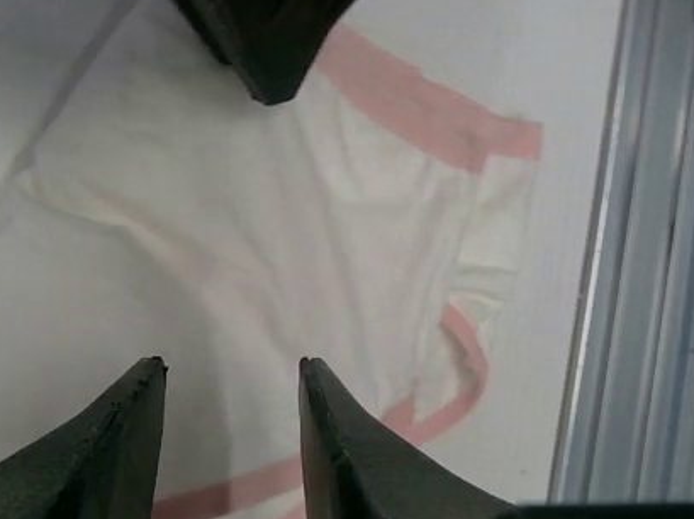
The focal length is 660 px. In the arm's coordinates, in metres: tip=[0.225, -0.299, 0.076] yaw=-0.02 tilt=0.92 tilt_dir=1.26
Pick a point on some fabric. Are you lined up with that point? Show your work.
Fabric: pixel (212, 231)
Where the gripper would land if lowered straight down: (169, 341)
Offset right in the picture ≈ 0.014 m
Offset up in the picture ≈ 0.035 m
Picture right, in the arm's axes = (cos(yaw), sin(yaw)) = (cos(-0.02), sin(-0.02)) = (1.000, -0.020)
Picture up, in the arm's axes = (-sin(yaw), cos(yaw)) = (0.020, 1.000)
Move = offset right × picture right + offset up × picture up = 0.014 × (1.000, -0.020) + 0.035 × (0.020, 1.000) = (0.015, 0.035) m
Target = tip + move = (0.225, -0.299) + (0.015, 0.035) = (0.240, -0.264) m
Distance to move = √(0.015² + 0.035²) = 0.038 m
Lined up (within 0.02 m)? 0.038 ≥ 0.02, so no
